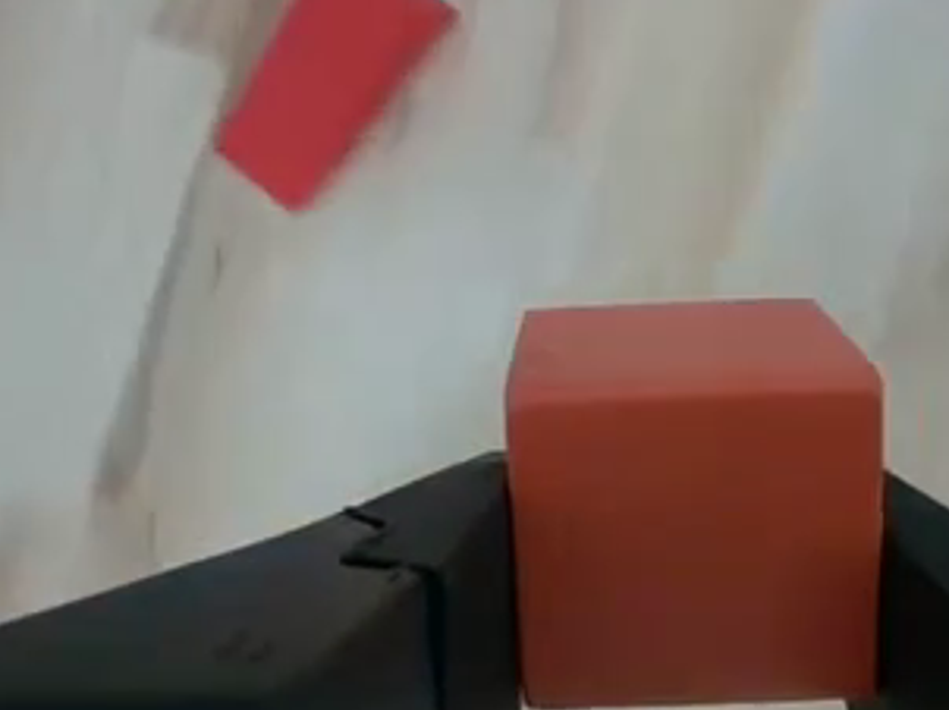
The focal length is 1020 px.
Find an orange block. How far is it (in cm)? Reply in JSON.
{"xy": [696, 406], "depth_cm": 8.0}
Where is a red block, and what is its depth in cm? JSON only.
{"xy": [366, 20], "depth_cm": 23.6}
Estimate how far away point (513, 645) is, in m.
0.089
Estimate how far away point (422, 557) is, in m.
0.070
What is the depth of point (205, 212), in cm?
25.6
